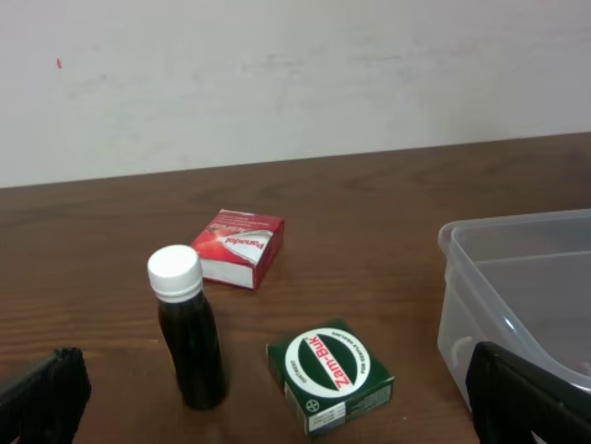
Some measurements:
The alignment correction needed for the dark green carton near (x=334, y=381) in the tool frame is 4 centimeters to the right and 13 centimeters down.
To be in line with the red cardboard ActiFast carton near (x=238, y=243), the fingertips should slide 3 centimeters to the left.
The forward offset of the dark green carton near (x=334, y=381) from the gripper's fingertips along the gripper's axis is 11 centimeters.
Projected onto the approach axis, the distance from the fingertips to the red cardboard ActiFast carton near (x=238, y=243) comes to 26 centimeters.
